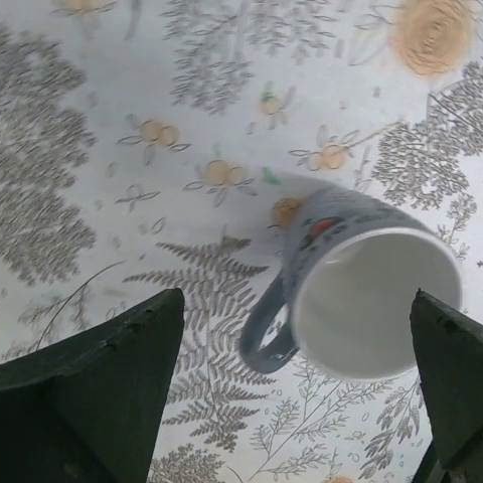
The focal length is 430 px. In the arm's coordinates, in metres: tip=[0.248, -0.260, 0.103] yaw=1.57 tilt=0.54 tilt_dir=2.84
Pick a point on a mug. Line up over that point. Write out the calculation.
Mug: at (369, 303)
Spot straight below the gripper: (291, 292)
Error right in the picture ~ 0.042 m
Error up in the picture ~ -0.026 m
Picture right, in the arm's axes = (cos(yaw), sin(yaw)) = (cos(1.57), sin(1.57)) = (0.001, 1.000)
Picture up, in the arm's axes = (-sin(yaw), cos(yaw)) = (-1.000, 0.001)
Move = error right * picture right + error up * picture up = 0.042 * (0.001, 1.000) + (-0.026) * (-1.000, 0.001) = (0.026, 0.042) m
Target = tip + move = (0.248, -0.260) + (0.026, 0.042) = (0.274, -0.218) m
Distance to move = sqrt(0.026**2 + 0.042**2) = 0.049 m
Lined up to begin with (within 0.02 m)? 0.049 >= 0.02, so no
